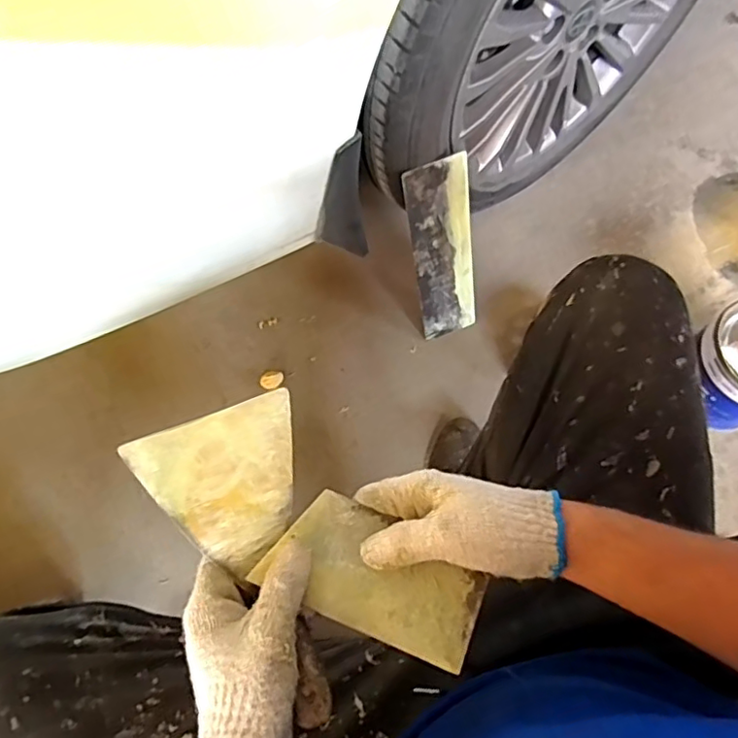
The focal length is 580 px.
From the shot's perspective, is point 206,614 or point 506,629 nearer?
point 206,614

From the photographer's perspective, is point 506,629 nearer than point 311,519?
No

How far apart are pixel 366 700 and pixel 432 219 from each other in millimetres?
568

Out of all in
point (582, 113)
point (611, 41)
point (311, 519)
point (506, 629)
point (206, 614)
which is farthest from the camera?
point (582, 113)

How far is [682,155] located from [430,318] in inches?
21.76

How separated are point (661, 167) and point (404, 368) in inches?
22.70

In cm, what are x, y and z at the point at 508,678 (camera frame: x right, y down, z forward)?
(9.2, 20.5, 38.6)

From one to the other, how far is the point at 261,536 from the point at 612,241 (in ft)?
2.733

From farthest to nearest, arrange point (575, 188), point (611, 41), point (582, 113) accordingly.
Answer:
point (575, 188), point (582, 113), point (611, 41)

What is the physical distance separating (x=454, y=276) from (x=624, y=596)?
0.567 meters

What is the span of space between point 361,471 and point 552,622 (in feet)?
1.512

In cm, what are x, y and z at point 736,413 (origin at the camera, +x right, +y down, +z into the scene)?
(50.0, 6.0, 79.3)

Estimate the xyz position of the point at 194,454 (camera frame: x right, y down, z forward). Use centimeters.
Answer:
(-11.4, 5.6, 38.0)

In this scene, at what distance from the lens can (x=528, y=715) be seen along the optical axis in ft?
1.193

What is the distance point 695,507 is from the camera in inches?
18.65

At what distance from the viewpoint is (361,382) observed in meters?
0.932

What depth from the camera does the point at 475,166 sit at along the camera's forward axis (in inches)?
32.96

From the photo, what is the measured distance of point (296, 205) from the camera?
0.651 metres

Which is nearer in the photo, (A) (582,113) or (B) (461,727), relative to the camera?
(B) (461,727)

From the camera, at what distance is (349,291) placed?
0.974 metres

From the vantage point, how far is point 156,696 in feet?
1.393

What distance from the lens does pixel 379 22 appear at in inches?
19.42

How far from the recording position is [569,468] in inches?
18.89
